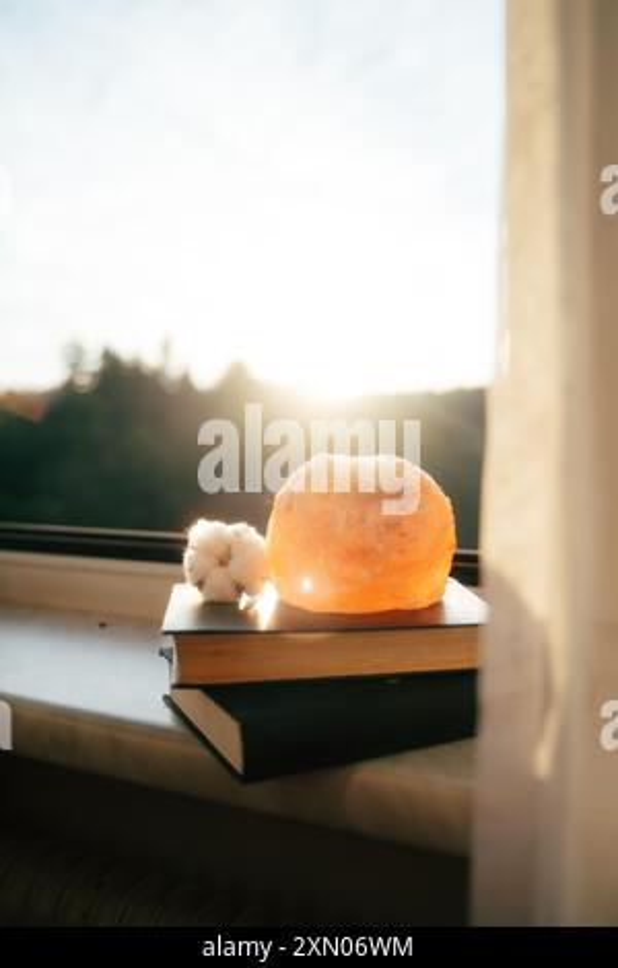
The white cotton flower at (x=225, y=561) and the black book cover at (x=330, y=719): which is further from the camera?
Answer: The white cotton flower is the more distant one.
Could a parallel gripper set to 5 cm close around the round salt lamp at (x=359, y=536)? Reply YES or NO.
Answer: NO
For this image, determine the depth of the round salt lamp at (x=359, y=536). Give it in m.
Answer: The round salt lamp at (x=359, y=536) sits about 0.561 m away.
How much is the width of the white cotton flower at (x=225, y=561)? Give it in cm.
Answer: Best guess: 6.1 cm.
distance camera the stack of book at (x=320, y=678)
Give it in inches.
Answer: 22.1 in from the camera.
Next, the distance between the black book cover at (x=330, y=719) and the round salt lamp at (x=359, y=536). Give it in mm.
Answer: Close to 111 mm.
